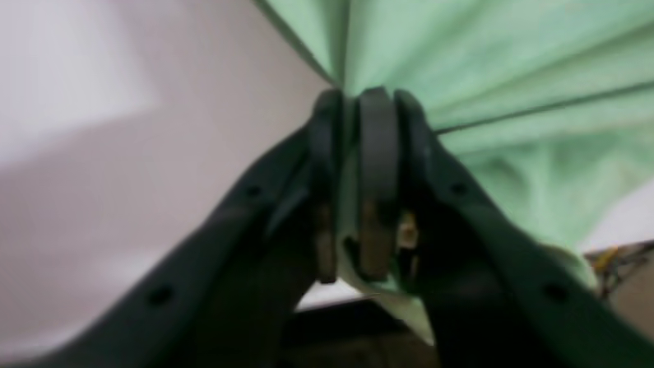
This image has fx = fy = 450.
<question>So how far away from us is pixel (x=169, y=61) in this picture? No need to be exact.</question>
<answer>Roughly 0.18 m.</answer>
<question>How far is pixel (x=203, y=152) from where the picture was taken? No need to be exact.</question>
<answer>Roughly 0.19 m.</answer>
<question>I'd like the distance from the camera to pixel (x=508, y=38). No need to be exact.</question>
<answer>Roughly 0.13 m.</answer>
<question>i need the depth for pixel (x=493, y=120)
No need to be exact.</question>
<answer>Roughly 0.14 m.</answer>
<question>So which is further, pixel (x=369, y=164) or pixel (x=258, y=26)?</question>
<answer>Pixel (x=258, y=26).</answer>
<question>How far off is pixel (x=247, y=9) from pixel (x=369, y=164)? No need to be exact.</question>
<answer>Roughly 0.10 m.</answer>
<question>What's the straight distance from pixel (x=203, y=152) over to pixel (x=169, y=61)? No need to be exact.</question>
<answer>Roughly 0.04 m.</answer>
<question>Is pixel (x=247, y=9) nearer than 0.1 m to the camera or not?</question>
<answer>No.</answer>
